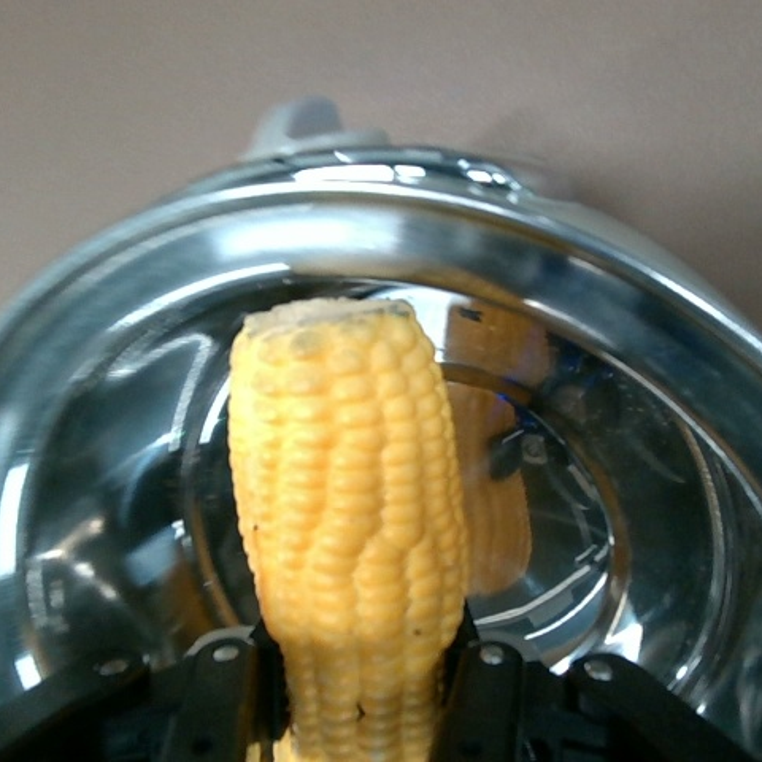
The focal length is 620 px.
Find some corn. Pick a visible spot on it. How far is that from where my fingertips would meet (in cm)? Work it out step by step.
Where the fingertips would meet: at (379, 607), depth ≈ 16.4 cm
Corn: at (346, 483), depth ≈ 10.3 cm
Forward = object depth - fingertip depth = 10.3 - 16.4 = -6.1 cm
Right of the fingertips ≈ -0.1 cm
Down from the fingertips ≈ -4.3 cm
Total distance = √(forward² + right² + down²) = √((-6.1)² + (-0.1)² + (-4.3)²) = 7.5 cm
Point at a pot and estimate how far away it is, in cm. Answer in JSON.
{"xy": [724, 543], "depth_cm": 14.9}
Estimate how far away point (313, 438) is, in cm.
10.0
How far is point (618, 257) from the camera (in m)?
0.11
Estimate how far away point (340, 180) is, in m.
0.12
